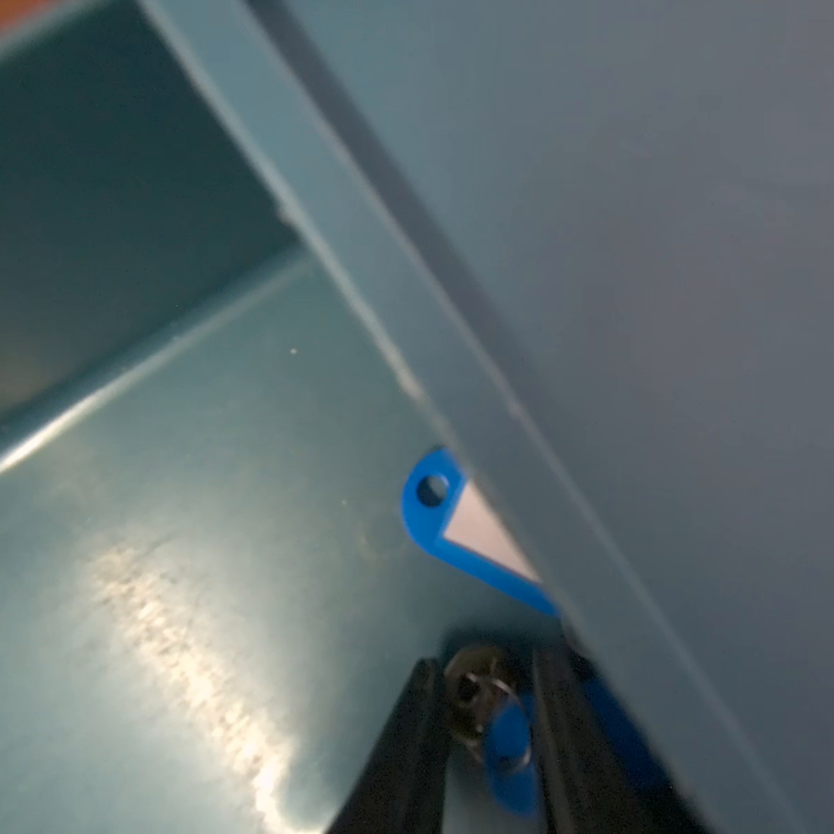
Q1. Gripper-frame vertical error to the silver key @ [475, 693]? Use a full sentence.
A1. In the wrist view, the vertical jog that puts the tool tip in line with the silver key @ [475, 693] is 1 millimetre down.

